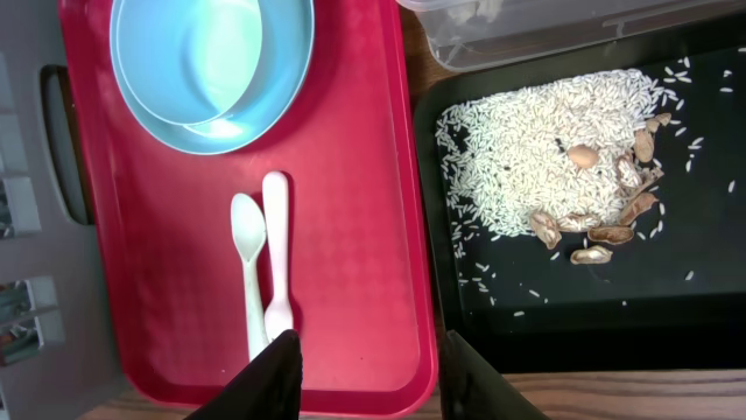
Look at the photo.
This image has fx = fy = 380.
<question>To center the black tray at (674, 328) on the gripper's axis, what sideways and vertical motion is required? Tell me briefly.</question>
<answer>Move the gripper 19.6 cm right and 9.9 cm down.</answer>
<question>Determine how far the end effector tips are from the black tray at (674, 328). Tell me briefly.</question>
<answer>Around 24.8 cm, I'd say.</answer>
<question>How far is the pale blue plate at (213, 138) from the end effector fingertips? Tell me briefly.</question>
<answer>26.9 cm in a straight line.</answer>
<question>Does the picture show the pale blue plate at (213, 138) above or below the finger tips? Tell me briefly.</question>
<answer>In the picture, the pale blue plate at (213, 138) is above the finger tips.</answer>
